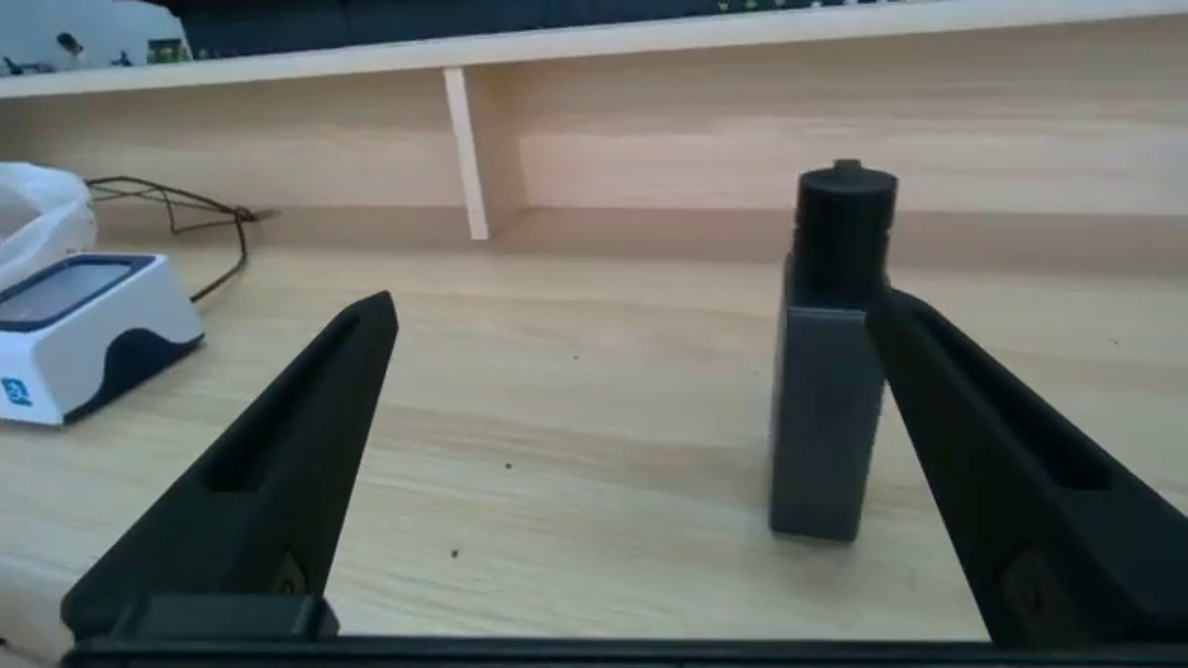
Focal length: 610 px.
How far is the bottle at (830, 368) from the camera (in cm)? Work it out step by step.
Physical size ≈ 13.8 cm
Edge pixels: (814, 536), (850, 159)
Size in pixels = √((850 − 814)² + (536 − 159)²) = 379 px
Distance from the camera = focal length × physical size ÷ size in pixels = 610 × 13.8 ÷ 379 = 22.2 cm
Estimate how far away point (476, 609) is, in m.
0.221
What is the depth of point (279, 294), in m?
0.501
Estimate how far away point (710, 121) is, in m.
0.522
